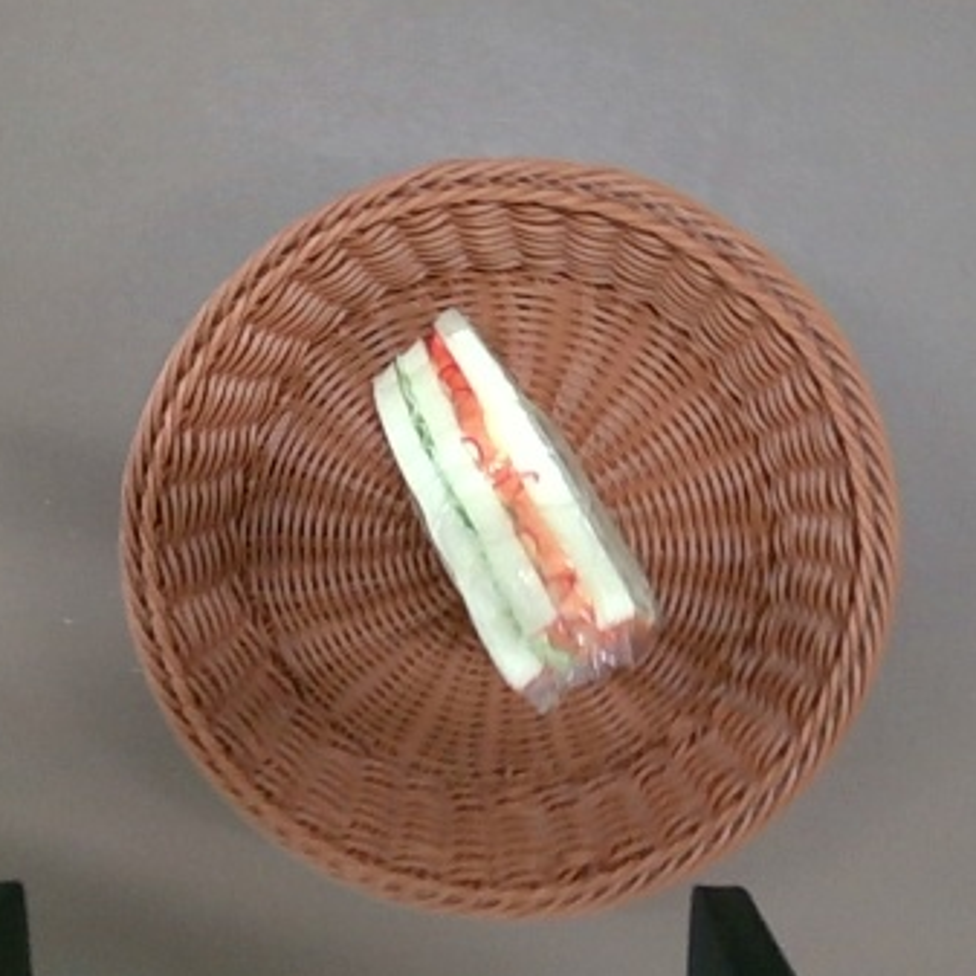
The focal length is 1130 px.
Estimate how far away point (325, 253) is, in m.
0.407
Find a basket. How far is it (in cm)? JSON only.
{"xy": [270, 644], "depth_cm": 47.9}
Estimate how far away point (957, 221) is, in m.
0.449
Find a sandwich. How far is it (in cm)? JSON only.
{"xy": [511, 505], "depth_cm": 37.3}
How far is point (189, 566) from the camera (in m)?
0.448
